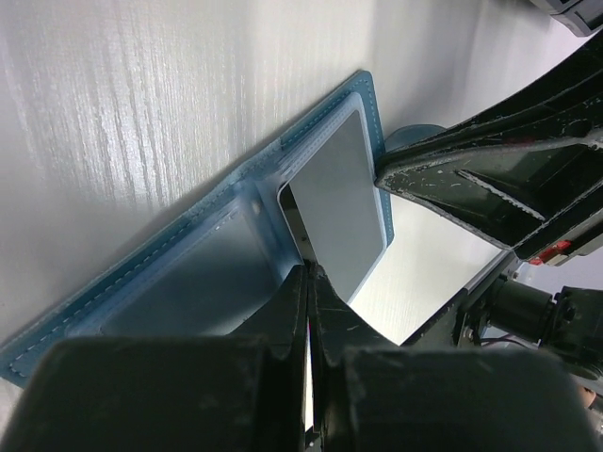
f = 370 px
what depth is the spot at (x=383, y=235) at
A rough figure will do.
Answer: 0.21 metres
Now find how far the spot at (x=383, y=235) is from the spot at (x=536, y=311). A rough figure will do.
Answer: 0.31 metres
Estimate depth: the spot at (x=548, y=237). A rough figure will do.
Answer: 0.17 metres
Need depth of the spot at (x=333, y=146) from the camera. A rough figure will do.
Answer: 0.15 metres
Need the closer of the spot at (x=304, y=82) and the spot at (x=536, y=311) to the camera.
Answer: the spot at (x=304, y=82)
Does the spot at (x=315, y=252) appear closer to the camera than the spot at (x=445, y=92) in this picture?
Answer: yes
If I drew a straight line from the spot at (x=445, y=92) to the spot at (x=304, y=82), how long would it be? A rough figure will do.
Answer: 0.12 metres
